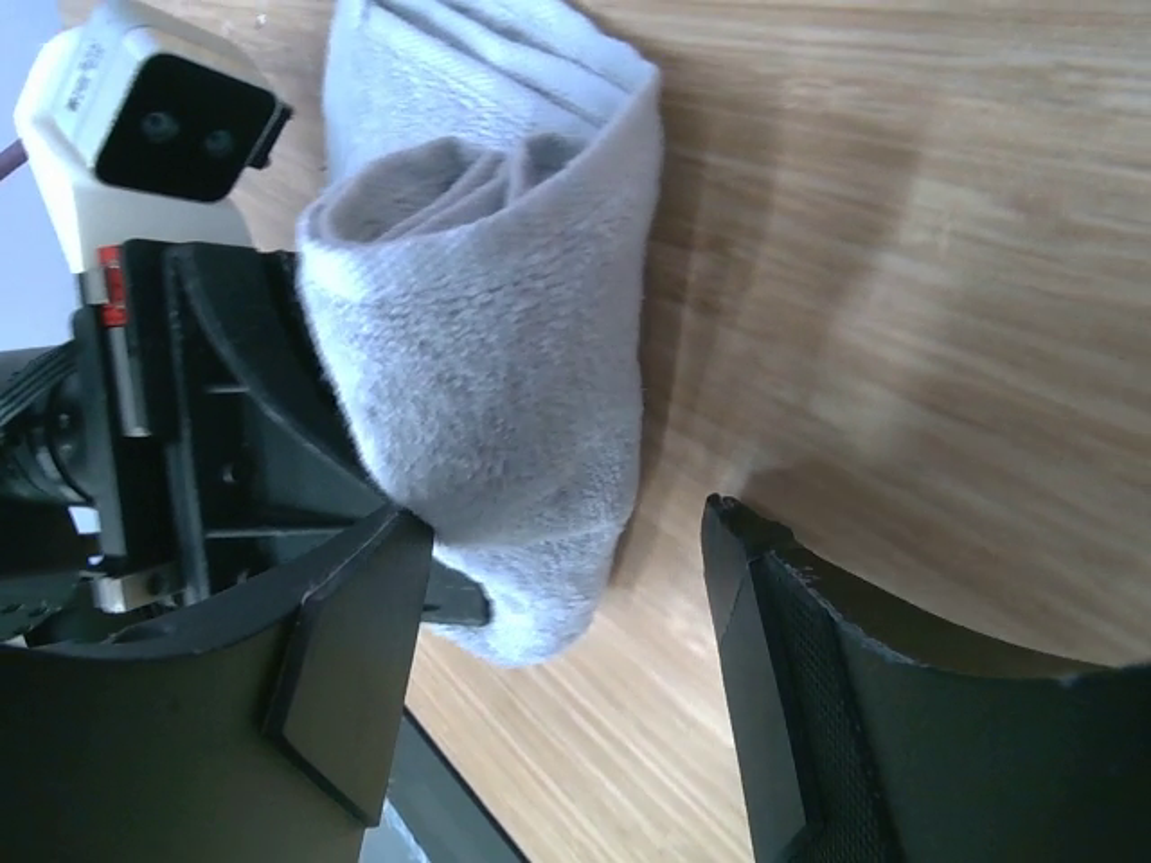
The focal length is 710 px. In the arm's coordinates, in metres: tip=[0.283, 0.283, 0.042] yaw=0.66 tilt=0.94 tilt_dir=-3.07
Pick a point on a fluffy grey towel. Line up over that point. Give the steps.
Fluffy grey towel: pixel (504, 360)
Where the gripper would land: (570, 513)
Gap right in the image ≈ 0.000 m
Gap up in the image ≈ 0.038 m
Image right, in the arm's axes = (cos(yaw), sin(yaw)) = (cos(0.66), sin(0.66)) = (0.790, 0.613)
Image up, in the arm's axes = (-sin(yaw), cos(yaw)) = (-0.613, 0.790)
Move = gap right × image right + gap up × image up = 0.000 × (0.790, 0.613) + 0.038 × (-0.613, 0.790) = (-0.023, 0.030) m
New position = tip + move = (0.283, 0.283) + (-0.023, 0.030) = (0.260, 0.313) m
Distance to move = √((-0.023)² + 0.030²) = 0.038 m
Lined up to begin with (within 0.02 m)? 0.038 ≥ 0.02, so no
